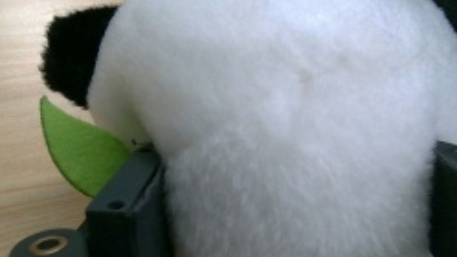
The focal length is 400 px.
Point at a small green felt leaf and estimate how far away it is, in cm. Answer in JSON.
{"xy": [79, 149], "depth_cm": 10.6}
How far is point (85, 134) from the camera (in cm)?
10.7
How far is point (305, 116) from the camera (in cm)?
8.7
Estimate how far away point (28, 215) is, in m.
0.148
